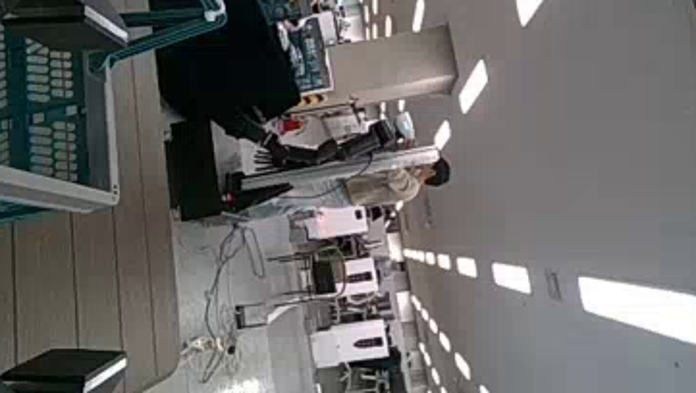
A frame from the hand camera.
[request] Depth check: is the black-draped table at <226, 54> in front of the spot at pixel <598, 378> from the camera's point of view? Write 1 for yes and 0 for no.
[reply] 1
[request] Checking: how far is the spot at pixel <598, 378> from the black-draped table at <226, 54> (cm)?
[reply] approx. 346.3 cm
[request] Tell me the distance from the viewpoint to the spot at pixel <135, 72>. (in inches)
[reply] approx. 28.4 in
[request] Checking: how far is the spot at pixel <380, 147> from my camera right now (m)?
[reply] approx. 2.341 m
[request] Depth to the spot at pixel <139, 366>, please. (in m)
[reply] approx. 0.587 m
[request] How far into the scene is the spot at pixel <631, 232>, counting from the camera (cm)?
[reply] approx. 261.4 cm
